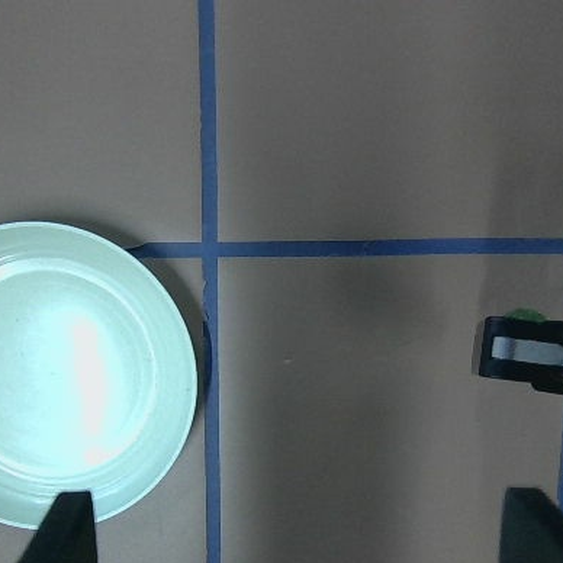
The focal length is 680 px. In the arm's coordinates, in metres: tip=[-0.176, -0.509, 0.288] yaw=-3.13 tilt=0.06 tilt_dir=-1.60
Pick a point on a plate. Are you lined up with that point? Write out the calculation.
Plate: at (41, 376)
Spot straight below the gripper: (275, 339)
Error right in the picture ≈ -0.153 m
Error up in the picture ≈ -0.021 m
Picture right, in the arm's axes = (cos(yaw), sin(yaw)) = (cos(-3.13), sin(-3.13)) = (-1.000, -0.012)
Picture up, in the arm's axes = (-sin(yaw), cos(yaw)) = (0.012, -1.000)
Move = error right × picture right + error up × picture up = -0.153 × (-1.000, -0.012) + (-0.021) × (0.012, -1.000) = (0.153, 0.023) m
Goal = tip + move = (-0.176, -0.509) + (0.153, 0.023) = (-0.023, -0.486) m
Distance to move = √(0.153² + 0.023²) = 0.155 m
Lined up (within 0.02 m)? 0.155 ≥ 0.02, so no
